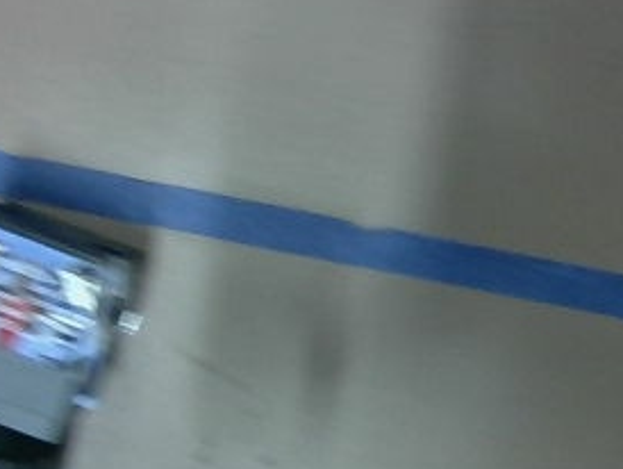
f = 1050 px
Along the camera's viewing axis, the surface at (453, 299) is 9 inches out.
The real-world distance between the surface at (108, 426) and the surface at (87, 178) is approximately 2 inches.
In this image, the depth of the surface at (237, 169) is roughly 9 inches.
